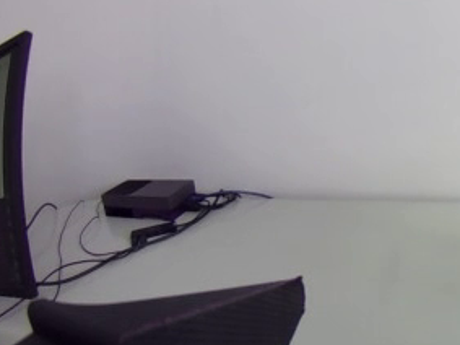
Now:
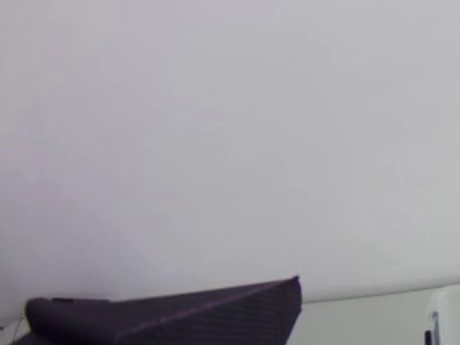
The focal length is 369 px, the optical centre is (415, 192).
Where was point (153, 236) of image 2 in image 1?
[259, 127]
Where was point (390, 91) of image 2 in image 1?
out of view
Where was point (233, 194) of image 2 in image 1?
[344, 97]
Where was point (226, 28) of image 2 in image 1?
out of view
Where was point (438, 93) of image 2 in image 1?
out of view
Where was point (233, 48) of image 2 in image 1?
out of view
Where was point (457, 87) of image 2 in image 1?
out of view
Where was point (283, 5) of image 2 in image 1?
out of view
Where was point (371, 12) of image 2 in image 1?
out of view
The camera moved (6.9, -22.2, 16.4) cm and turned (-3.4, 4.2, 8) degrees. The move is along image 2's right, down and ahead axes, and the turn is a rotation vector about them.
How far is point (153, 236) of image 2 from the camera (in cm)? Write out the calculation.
Same point in image 1: (259, 127)
Lens distortion: too large to triangulate
Estimated depth ≈ 57.0 cm
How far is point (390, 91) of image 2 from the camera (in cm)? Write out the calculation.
Same point in image 1: out of view, so can't triangulate
Estimated depth ≈ 52.8 cm
